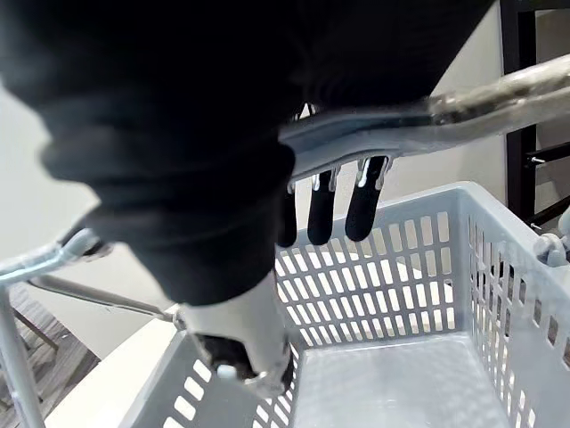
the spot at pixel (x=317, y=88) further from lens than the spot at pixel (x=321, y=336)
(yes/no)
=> No.
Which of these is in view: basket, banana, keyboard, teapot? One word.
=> Basket
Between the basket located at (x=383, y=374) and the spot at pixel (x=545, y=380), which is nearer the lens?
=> The spot at pixel (x=545, y=380).
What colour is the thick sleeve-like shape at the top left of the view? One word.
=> Black
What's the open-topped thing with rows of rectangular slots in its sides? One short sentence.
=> It's a plastic basket.
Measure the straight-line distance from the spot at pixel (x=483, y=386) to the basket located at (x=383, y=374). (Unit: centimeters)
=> 9.4 cm.
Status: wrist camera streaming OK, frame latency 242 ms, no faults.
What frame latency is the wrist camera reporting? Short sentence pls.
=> The frame latency is 242 ms.
